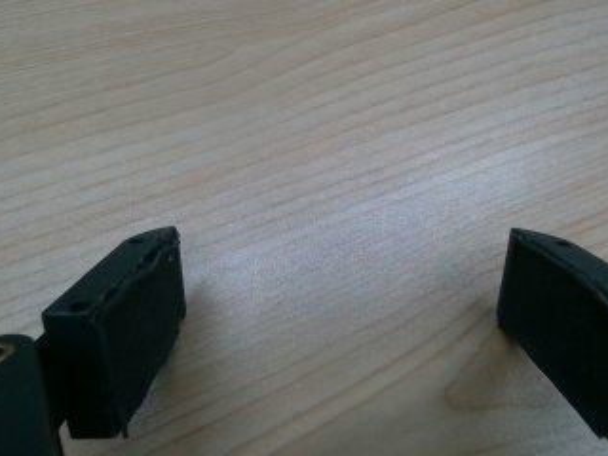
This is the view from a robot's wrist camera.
closer to viewer the surface at (x=534, y=437) vs the surface at (x=35, y=204): The surface at (x=534, y=437).
the surface at (x=35, y=204) to the surface at (x=424, y=97) straight line: 124 mm.
est. distance the surface at (x=468, y=38) to the surface at (x=341, y=411): 136 mm.
further back: the surface at (x=468, y=73) or the surface at (x=341, y=411): The surface at (x=468, y=73).
distance from camera to the surface at (x=468, y=38): 152 mm.
